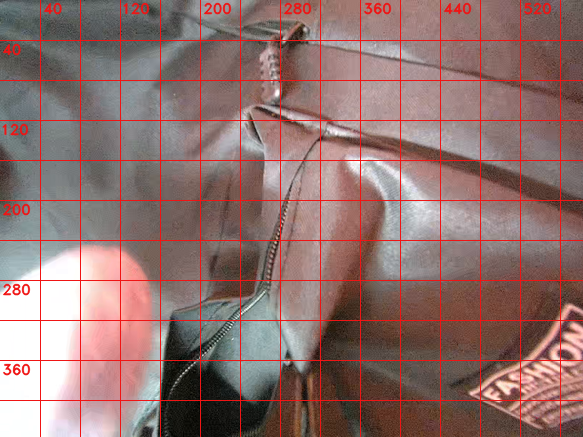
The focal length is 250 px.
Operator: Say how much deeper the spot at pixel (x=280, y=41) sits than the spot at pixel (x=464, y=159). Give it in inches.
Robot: It's 1.3 inches deeper.
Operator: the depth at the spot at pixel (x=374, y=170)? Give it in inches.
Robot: 3.7 inches.
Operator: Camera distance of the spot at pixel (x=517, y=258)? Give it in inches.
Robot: Roughly 3.3 inches.
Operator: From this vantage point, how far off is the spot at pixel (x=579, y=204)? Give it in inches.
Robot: I'd say 3.1 inches.
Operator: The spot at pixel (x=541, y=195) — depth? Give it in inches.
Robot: Close to 3.2 inches.
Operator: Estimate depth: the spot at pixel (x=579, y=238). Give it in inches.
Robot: 3.0 inches or so.
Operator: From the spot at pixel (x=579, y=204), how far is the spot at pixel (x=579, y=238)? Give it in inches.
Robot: Around 0.5 inches, point to point.
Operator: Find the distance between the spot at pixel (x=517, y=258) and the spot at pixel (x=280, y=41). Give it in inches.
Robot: It comes to 5.3 inches.
